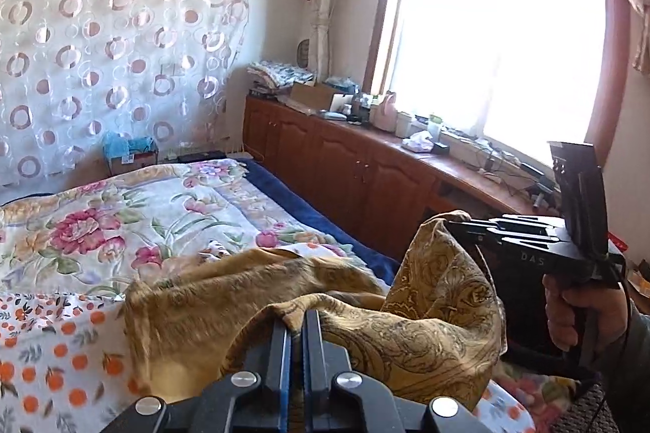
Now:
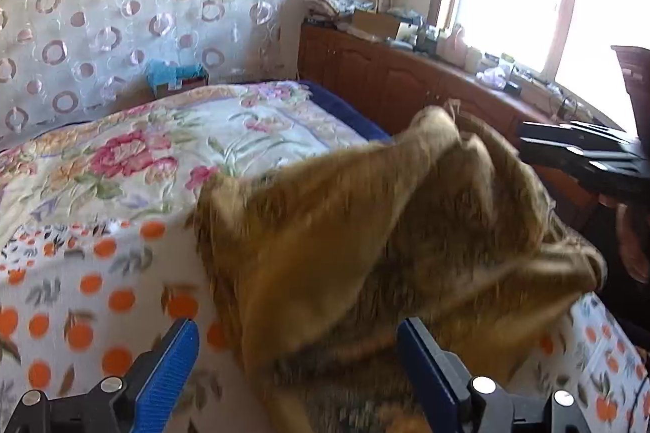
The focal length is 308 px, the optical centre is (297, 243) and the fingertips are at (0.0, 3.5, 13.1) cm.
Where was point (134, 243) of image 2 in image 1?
[86, 326]
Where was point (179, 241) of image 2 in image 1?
[113, 327]
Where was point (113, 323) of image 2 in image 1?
[75, 375]
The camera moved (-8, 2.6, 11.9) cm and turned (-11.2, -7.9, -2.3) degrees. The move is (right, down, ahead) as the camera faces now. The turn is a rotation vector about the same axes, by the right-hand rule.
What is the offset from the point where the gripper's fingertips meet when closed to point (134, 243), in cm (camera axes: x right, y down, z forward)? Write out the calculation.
Match in image 1: (86, 326)
Lens distortion: too large to triangulate
Estimated depth ≈ 20.4 cm
Right of the camera ≈ -12.0 cm
Down from the camera ≈ 0.1 cm
Offset = (right, down, depth) - fingertips = (-12.0, 0.1, 20.4) - (0.0, 3.5, 13.1) = (-12.0, -3.4, 7.3) cm
Would the fingertips close on that exact spot? no
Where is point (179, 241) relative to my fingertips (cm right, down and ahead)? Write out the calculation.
Match in image 1: (113, 327)
Lens distortion: too large to triangulate
Estimated depth ≈ 21.1 cm
Right of the camera ≈ -8.6 cm
Down from the camera ≈ -0.1 cm
Offset = (right, down, depth) - fingertips = (-8.6, -0.1, 21.1) - (0.0, 3.5, 13.1) = (-8.6, -3.6, 8.0) cm
Would the fingertips close on that exact spot? no
